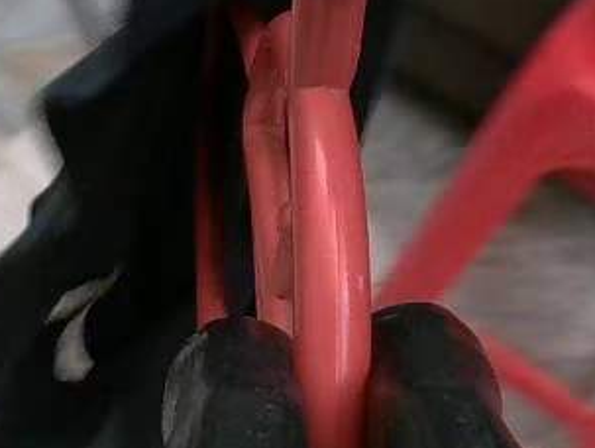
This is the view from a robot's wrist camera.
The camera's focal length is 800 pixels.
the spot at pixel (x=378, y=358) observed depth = 8 cm.
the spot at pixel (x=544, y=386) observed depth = 79 cm.
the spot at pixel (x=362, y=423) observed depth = 8 cm.
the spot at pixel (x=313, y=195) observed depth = 9 cm.
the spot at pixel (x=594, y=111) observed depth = 62 cm.
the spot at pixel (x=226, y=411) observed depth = 7 cm.
